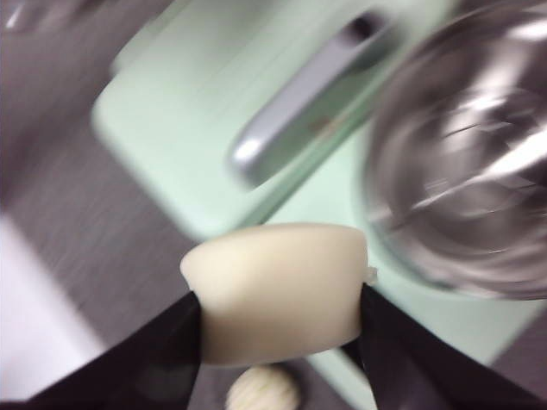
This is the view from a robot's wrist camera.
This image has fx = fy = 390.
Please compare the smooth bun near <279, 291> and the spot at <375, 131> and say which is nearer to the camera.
smooth bun near <279, 291>
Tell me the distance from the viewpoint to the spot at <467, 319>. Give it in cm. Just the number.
26.8
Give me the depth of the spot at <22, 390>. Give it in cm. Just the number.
37.2
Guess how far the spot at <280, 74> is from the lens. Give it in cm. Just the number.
28.4
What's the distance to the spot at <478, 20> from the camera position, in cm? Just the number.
20.8
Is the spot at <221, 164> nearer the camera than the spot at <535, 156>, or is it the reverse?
spot at <535, 156>
